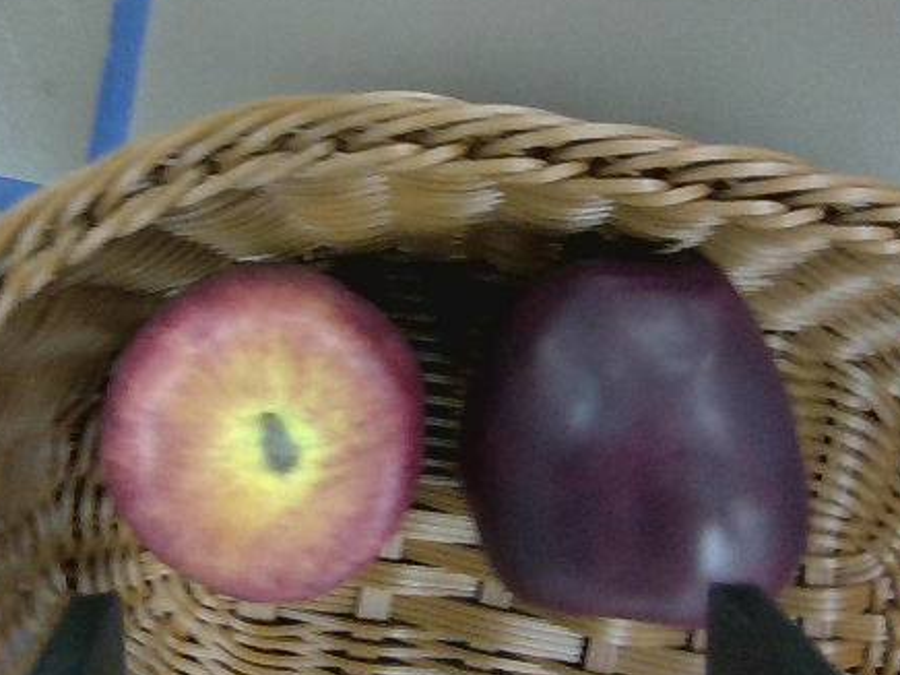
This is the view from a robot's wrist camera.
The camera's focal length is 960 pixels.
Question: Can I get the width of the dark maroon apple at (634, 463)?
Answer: roughly 2.7 inches

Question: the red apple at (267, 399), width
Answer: roughly 2.7 inches

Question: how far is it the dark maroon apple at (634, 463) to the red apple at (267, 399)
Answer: roughly 3.0 inches

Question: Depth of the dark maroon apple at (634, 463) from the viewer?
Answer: roughly 7.6 inches

